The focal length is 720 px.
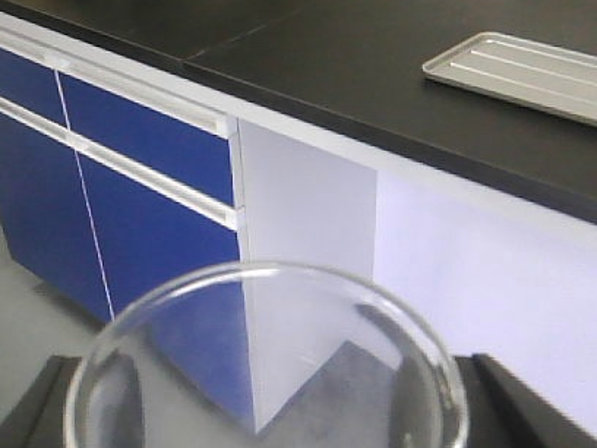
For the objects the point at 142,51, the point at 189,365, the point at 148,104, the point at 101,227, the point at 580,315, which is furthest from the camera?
the point at 101,227

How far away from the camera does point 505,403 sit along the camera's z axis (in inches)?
3.85

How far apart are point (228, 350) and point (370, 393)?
0.024 meters

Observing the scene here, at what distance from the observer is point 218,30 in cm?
97.4

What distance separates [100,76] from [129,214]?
0.807ft

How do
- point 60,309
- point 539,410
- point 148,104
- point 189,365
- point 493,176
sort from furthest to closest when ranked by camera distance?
1. point 60,309
2. point 148,104
3. point 493,176
4. point 189,365
5. point 539,410

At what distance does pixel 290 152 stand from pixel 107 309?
2.055ft

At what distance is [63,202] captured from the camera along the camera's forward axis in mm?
1369

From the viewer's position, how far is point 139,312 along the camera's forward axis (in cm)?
10.8

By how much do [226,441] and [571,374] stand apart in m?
1.172

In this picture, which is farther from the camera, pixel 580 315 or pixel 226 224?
pixel 580 315

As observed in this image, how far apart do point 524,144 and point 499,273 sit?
1.740 feet

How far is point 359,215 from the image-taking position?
1.271 m

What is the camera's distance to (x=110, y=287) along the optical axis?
4.603ft

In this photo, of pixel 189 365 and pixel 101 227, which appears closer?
pixel 189 365

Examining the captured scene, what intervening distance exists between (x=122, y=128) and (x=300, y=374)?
103.3 cm

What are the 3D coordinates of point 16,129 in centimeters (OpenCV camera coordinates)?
(-53.6, -18.0, 136.0)

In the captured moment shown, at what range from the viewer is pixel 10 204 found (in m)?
1.550

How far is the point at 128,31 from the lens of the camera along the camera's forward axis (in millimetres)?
984

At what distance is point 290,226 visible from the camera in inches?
44.04

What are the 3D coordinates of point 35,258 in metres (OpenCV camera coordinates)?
(-0.588, 0.077, 1.605)

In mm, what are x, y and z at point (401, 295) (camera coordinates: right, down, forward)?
(193, 133, 1361)

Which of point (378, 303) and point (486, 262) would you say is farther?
point (486, 262)
